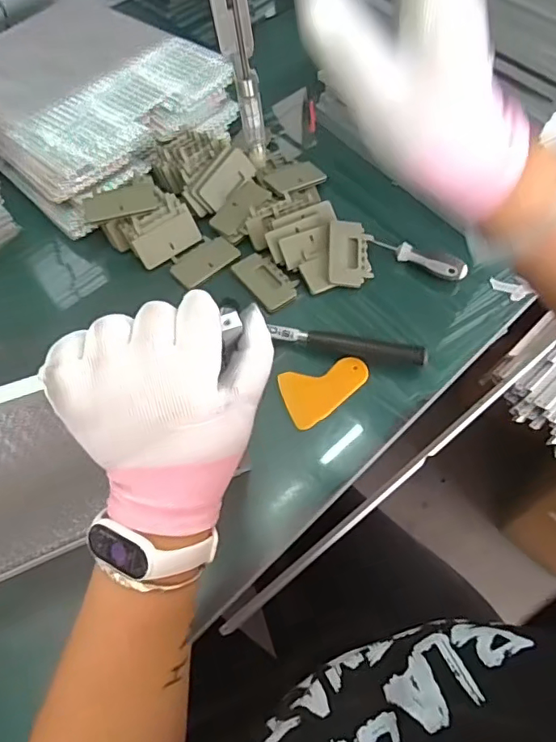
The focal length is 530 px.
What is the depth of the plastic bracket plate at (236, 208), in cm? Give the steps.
Edge pixels: (261, 186), (218, 233)
Actual span ≈ 8.5 cm
Apparent span = √((261 - 218)² + (233 - 186)²) = 64 px
Depth = focal length · actual span / apparent span = 530 · 8.5 / 64 = 70.4 cm
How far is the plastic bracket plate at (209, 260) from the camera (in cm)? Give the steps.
Edge pixels: (176, 280), (230, 242)
Actual span ≈ 8.4 cm
Apparent span = √((230 - 176)² + (280 - 242)²) = 66 px
Depth = focal length · actual span / apparent span = 530 · 8.4 / 66 = 67.5 cm
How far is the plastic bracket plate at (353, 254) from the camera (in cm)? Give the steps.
Edge pixels: (351, 221), (350, 288)
Actual span ≈ 8.3 cm
Apparent span = √((351 - 350)² + (288 - 221)²) = 67 px
Depth = focal length · actual span / apparent span = 530 · 8.3 / 67 = 65.7 cm
